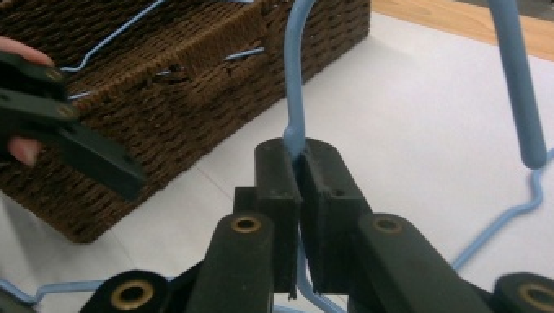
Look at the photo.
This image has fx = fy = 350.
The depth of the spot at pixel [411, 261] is 6.3 cm.
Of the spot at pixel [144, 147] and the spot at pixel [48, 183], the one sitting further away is the spot at pixel [144, 147].
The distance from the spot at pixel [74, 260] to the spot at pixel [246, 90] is 20.8 cm.
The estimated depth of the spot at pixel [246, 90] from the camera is 33.1 cm.
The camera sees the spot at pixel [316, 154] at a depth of 10.3 cm.
